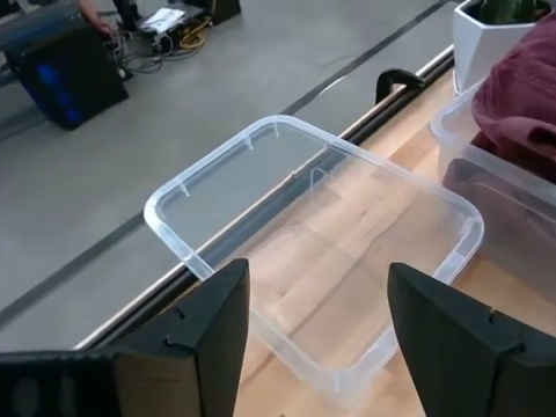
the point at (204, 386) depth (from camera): 0.07 metres
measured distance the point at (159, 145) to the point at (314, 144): 1.95 metres
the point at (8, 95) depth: 2.85 metres
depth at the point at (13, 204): 2.02 metres
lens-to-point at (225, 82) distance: 2.56 metres
